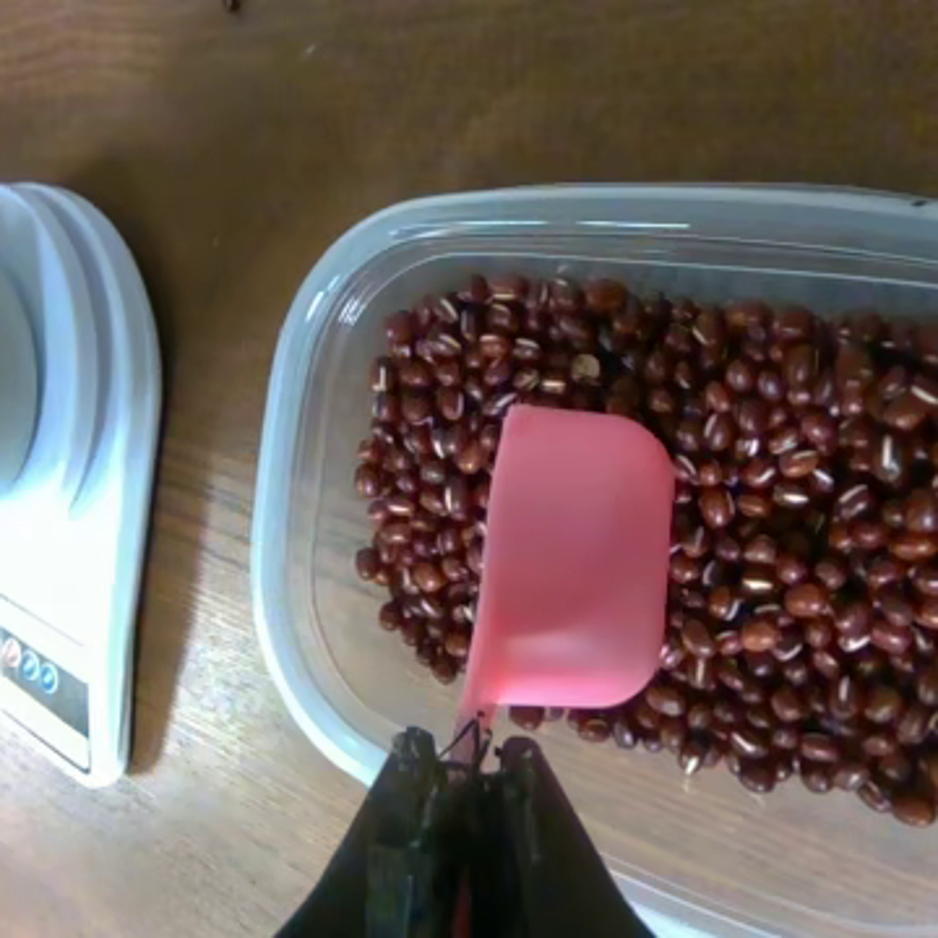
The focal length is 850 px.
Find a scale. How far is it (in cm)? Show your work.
Position in the image: (29, 564)
Edges: (20, 735), (47, 188)
Size in the image = sqrt((47 - 20)**2 + (735 - 188)**2) = 548 px
Physical size ~ 22.0 cm
Distance from the camera = focal length * physical size / size in the image = 850 * 22.0 / 548 = 34.1 cm
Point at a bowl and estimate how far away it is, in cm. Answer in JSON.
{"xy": [736, 861], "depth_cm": 20.3}
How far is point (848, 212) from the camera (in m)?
0.117
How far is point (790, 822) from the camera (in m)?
0.196
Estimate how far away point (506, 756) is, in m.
0.085
